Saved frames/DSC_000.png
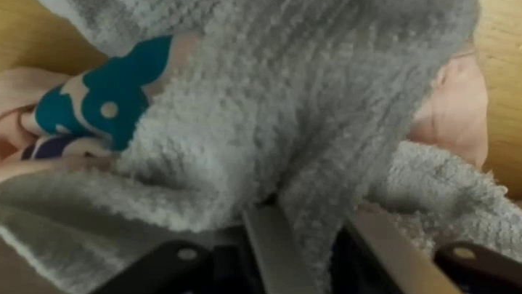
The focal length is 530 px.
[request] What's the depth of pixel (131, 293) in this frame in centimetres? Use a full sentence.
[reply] In camera coordinates, pixel (131, 293) has a depth of 10.1 cm.
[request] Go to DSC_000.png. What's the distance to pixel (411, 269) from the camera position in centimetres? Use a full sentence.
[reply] The range from the camera to pixel (411, 269) is 11.2 cm.
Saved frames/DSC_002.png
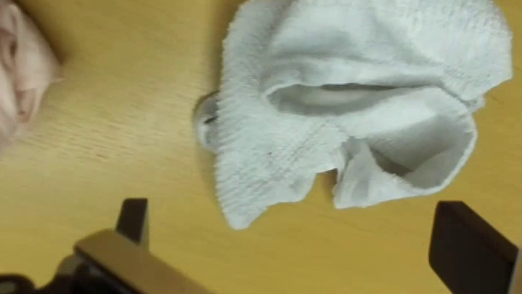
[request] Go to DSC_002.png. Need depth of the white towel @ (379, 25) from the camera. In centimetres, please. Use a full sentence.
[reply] The white towel @ (379, 25) has a depth from the camera of 30.5 cm.
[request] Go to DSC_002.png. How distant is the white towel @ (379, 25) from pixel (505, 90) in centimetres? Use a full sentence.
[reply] As the crow flies, pixel (505, 90) to the white towel @ (379, 25) is 12.6 cm.
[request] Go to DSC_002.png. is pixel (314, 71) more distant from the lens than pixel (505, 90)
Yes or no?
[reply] no
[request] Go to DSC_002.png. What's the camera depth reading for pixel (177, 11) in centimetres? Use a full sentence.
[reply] The distance between the lens and pixel (177, 11) is 32.3 cm.
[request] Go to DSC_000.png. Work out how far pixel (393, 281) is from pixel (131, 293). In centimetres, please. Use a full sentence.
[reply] The segment joining pixel (393, 281) and pixel (131, 293) has a length of 5.2 cm.
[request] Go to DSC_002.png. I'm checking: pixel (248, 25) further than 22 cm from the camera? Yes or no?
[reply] yes
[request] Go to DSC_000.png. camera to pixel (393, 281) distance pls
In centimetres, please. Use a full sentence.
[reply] Pixel (393, 281) has a depth from the camera of 11.0 cm.
